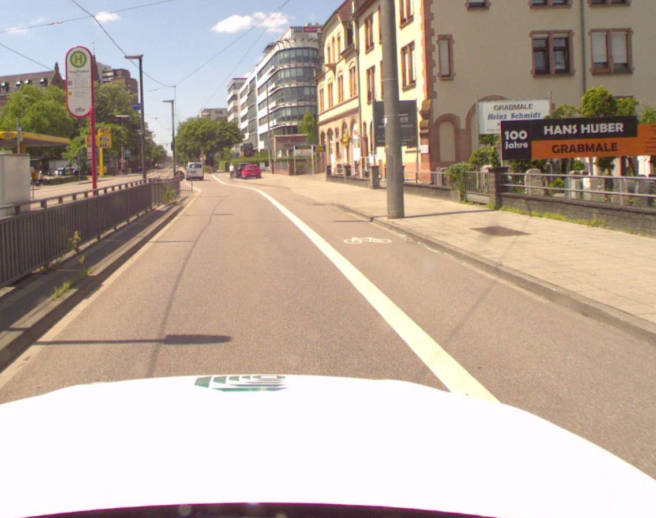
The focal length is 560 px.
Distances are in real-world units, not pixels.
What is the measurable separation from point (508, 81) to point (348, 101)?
16.2m

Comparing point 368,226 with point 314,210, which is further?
point 314,210

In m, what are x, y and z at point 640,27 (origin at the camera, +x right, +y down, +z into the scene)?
(14.99, -11.30, 28.81)

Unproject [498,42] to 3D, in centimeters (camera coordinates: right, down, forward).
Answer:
(810, -1041, 2753)

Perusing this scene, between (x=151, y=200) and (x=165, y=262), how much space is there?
8.34m

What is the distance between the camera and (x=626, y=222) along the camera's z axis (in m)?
10.4

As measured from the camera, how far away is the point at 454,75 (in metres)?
26.7

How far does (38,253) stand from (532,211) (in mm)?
10414

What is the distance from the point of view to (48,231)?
23.1ft

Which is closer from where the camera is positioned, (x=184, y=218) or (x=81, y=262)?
(x=81, y=262)

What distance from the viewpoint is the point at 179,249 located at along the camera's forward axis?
9727mm

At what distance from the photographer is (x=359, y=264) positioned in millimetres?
8469

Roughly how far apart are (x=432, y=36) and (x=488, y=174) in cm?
1407

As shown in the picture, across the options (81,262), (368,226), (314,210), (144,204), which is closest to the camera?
(81,262)

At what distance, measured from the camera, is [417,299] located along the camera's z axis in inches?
257

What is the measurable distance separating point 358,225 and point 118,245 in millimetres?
5861

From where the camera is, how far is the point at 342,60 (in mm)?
43101

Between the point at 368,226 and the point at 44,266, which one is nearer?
the point at 44,266

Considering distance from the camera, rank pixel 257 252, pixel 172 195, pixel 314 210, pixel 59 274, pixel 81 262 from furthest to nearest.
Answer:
pixel 172 195, pixel 314 210, pixel 257 252, pixel 81 262, pixel 59 274

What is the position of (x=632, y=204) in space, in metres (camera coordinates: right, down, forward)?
(4.95, -0.99, 10.34)

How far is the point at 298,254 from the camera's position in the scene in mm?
9225

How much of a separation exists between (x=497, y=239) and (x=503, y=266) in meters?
2.31

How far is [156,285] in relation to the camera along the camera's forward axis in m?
6.87
